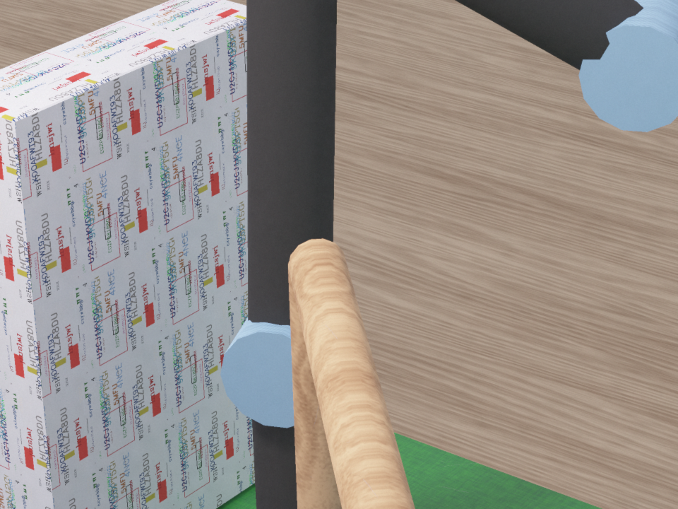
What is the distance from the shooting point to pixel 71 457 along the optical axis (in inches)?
45.82

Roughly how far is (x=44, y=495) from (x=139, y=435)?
0.070 metres

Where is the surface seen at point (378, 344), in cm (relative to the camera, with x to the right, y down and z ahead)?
(5.2, 11.7, 274.9)

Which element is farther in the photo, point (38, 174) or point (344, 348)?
point (38, 174)

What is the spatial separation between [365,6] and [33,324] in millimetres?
2818

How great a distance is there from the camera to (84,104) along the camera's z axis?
1.095m

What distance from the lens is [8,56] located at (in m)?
3.699

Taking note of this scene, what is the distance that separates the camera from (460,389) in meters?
2.641

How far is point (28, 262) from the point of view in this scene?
3.593 ft

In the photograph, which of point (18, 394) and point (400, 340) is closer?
point (18, 394)

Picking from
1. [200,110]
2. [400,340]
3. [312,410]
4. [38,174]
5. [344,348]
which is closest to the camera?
[344,348]

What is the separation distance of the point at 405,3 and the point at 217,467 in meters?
2.689

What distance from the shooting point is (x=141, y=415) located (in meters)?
1.201

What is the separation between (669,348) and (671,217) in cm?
39.0

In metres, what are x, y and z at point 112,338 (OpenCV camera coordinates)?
(-0.125, 0.047, 1.164)

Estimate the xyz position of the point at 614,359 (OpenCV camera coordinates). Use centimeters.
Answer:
(35.3, 13.4, 270.0)

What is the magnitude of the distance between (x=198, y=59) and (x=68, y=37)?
2.667m

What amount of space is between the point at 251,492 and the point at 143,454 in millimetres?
113

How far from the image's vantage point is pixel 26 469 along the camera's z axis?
1.167 m

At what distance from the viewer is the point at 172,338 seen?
120.4cm

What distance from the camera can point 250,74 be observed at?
40.24 inches

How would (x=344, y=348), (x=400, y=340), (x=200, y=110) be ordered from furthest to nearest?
1. (x=400, y=340)
2. (x=200, y=110)
3. (x=344, y=348)
